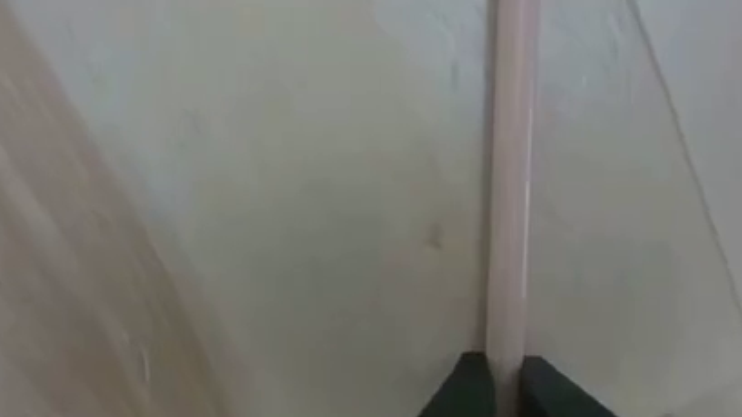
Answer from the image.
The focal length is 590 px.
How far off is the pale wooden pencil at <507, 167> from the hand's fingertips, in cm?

4.0 centimetres.

